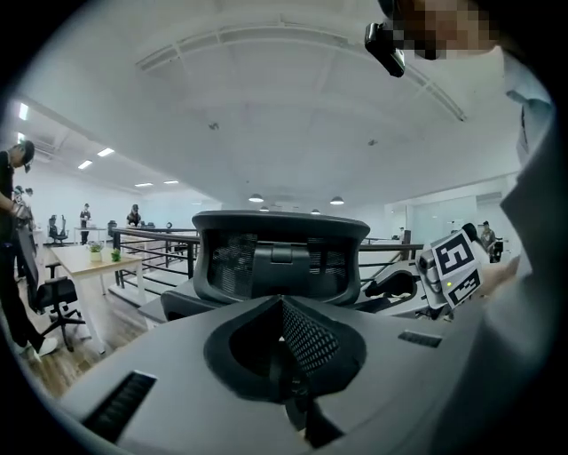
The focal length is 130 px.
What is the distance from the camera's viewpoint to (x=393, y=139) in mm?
2090

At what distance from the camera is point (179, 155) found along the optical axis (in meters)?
2.083

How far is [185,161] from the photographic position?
2306 mm

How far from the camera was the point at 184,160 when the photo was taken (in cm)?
224.6

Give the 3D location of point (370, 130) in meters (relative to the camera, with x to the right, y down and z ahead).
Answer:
(1.761, -1.990, 2.092)

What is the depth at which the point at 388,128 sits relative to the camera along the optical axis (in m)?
1.910

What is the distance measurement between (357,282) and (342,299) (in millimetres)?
51

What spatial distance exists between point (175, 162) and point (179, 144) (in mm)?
362

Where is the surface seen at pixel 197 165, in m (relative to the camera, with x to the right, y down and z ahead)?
(-2.121, -1.514, 2.770)

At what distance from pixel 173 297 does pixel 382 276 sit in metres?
0.418

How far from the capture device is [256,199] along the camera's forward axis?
4425 millimetres

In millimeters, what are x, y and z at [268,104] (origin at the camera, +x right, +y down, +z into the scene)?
(-282, -2208, 1887)

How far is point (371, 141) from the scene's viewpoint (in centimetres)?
235.1

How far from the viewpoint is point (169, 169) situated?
2.023 m

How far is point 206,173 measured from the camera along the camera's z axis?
10.903 feet
